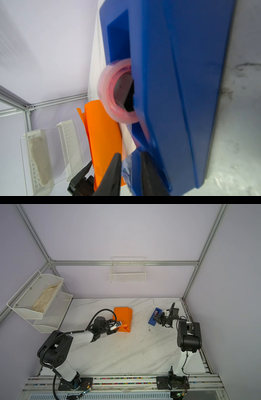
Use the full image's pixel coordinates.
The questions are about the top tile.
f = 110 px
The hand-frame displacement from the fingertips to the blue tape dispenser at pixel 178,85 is three centimetres to the right, seven centimetres up and one centimetre back.
